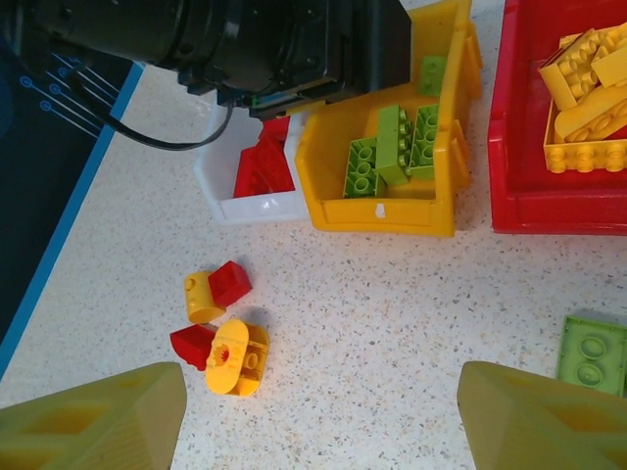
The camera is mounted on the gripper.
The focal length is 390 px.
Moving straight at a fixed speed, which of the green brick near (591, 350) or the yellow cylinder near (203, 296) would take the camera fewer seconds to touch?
The green brick.

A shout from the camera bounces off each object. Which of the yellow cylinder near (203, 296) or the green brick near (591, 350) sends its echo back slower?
The yellow cylinder.

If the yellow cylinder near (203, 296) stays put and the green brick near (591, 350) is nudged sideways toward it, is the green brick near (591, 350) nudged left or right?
Left.

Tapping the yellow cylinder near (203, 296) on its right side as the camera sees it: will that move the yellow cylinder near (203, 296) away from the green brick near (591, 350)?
Yes.

